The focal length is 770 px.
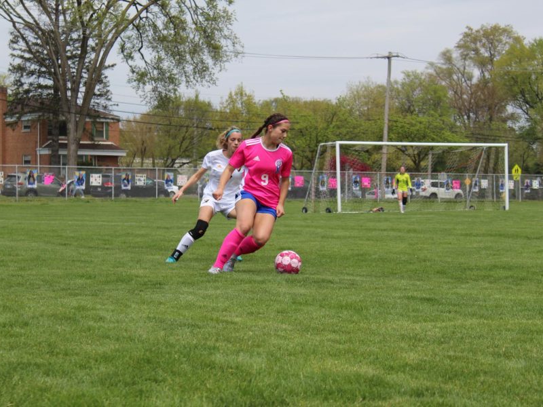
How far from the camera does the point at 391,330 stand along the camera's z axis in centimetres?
542

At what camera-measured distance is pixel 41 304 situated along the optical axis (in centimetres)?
638

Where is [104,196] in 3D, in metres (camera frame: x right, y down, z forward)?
(-9.25, -0.39, 42.64)

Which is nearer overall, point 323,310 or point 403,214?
point 323,310

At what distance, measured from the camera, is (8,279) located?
27.3ft

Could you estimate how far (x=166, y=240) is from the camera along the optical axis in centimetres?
1447

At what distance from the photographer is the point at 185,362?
433cm

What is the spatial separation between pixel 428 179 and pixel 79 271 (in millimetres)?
32604

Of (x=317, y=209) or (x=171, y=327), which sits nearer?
(x=171, y=327)

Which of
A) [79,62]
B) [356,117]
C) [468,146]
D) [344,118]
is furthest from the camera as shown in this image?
[356,117]

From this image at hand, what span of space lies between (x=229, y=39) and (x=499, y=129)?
37.3 metres

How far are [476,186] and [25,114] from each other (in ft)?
115

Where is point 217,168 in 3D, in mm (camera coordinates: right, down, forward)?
(-768, -497, 10980)

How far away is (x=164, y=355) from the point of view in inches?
177

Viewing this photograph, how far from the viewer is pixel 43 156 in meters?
63.8

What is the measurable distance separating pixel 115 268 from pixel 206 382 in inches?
231

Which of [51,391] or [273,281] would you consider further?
[273,281]

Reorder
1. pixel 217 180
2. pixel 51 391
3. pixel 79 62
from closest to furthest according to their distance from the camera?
pixel 51 391 < pixel 217 180 < pixel 79 62

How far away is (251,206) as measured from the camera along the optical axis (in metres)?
9.21

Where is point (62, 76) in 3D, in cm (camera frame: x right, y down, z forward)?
(-1289, -782, 4762)

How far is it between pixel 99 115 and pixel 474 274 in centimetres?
5137

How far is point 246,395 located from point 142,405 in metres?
0.51

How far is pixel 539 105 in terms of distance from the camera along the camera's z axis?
2897 inches
